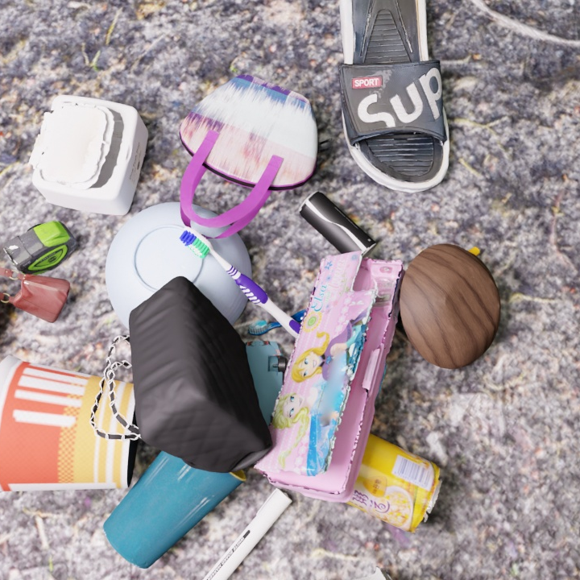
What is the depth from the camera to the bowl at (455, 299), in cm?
68.7
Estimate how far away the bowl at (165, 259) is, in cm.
71.8
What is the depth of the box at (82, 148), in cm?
73.6
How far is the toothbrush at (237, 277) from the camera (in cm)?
69.5
